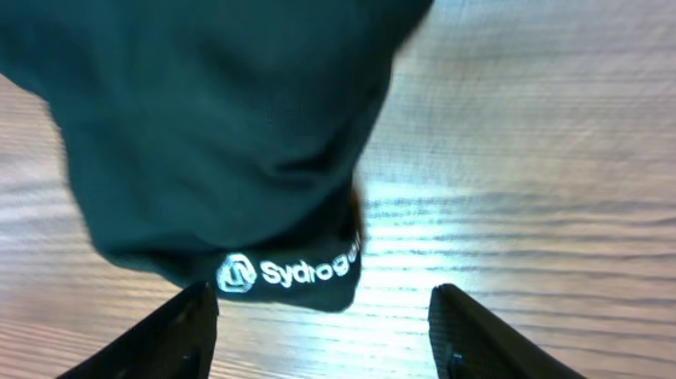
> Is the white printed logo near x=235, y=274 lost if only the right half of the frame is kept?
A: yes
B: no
A
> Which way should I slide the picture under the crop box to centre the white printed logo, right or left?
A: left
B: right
B
